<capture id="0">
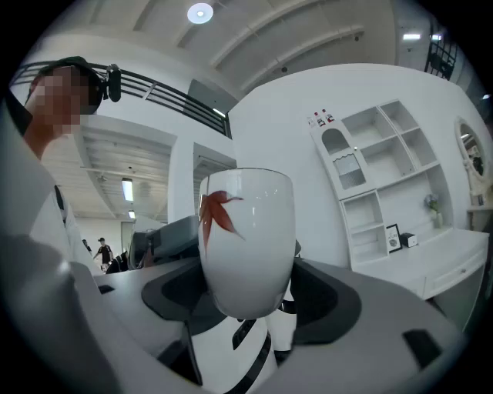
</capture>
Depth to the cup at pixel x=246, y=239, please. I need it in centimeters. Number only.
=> 7.1
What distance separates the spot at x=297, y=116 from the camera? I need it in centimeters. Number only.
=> 117.8
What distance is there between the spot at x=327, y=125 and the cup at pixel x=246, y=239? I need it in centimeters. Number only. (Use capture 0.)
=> 119.7
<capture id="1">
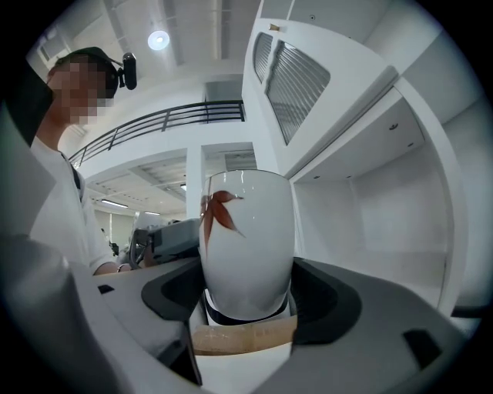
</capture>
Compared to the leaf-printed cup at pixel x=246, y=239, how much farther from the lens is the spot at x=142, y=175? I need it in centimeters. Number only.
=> 215.8
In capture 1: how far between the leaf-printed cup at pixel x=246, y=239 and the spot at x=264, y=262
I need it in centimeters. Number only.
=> 1.8
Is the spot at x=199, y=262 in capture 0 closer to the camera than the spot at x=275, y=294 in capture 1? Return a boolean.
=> False
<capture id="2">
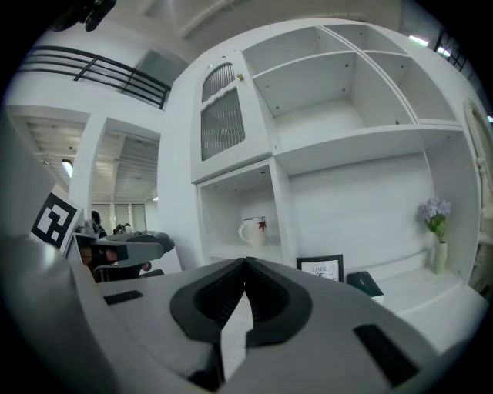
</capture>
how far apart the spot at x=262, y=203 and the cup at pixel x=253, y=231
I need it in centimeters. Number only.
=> 20.1
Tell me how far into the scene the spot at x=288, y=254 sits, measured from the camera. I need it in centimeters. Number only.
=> 24.4
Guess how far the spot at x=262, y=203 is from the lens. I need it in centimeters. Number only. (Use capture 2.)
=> 53.8
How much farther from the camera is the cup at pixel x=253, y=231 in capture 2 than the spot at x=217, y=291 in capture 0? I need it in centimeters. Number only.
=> 28.6
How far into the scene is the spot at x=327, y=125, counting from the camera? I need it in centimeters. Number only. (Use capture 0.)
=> 78.5
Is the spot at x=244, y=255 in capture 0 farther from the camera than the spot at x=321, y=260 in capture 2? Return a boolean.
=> False
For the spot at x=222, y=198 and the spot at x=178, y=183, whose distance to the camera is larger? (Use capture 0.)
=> spot at x=178, y=183
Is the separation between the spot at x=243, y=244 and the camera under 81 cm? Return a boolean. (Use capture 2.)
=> True
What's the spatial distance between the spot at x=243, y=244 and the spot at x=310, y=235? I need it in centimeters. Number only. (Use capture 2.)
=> 28.1
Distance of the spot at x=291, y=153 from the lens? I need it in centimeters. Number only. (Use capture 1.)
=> 23.1
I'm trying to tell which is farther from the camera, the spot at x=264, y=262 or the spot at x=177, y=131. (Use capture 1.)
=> spot at x=177, y=131
